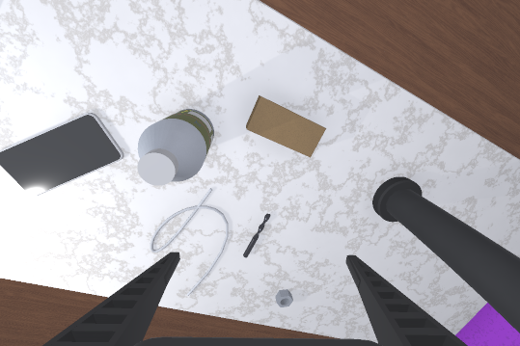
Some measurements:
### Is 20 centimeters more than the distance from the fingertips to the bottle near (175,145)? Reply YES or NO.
YES

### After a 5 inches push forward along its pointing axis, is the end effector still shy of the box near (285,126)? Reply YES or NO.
YES

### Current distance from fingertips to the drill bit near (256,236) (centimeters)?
around 31.6 centimeters

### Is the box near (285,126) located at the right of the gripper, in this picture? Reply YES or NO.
YES

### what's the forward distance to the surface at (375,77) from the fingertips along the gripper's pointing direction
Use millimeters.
around 286 millimeters

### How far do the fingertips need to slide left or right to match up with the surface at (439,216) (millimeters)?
right by 252 millimeters

